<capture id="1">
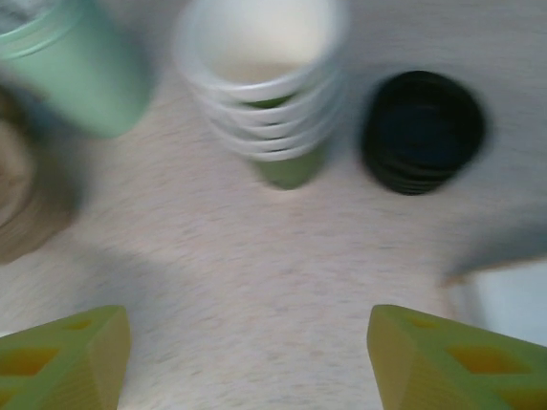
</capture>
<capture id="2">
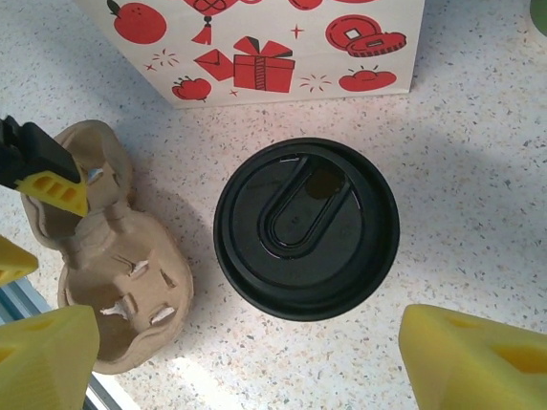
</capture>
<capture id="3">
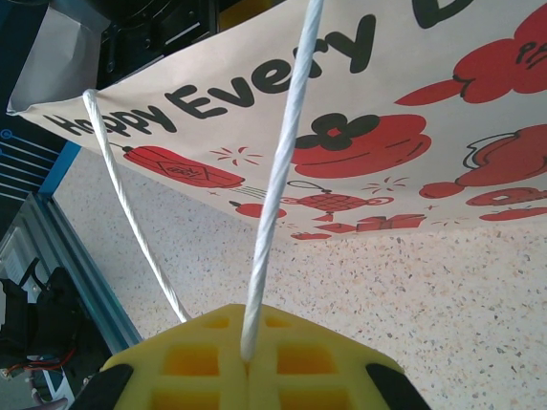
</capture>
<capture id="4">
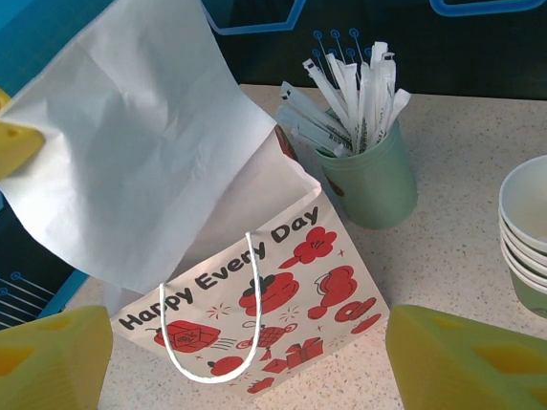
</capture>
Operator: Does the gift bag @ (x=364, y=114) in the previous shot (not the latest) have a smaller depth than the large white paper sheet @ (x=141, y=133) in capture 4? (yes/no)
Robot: Yes
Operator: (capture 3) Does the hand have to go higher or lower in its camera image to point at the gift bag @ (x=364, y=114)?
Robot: Up
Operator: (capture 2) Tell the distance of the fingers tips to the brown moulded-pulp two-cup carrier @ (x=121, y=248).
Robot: 9.1 inches
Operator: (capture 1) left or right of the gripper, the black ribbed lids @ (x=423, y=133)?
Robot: Right
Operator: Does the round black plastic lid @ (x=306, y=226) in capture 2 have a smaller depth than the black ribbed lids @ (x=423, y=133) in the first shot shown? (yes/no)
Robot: Yes
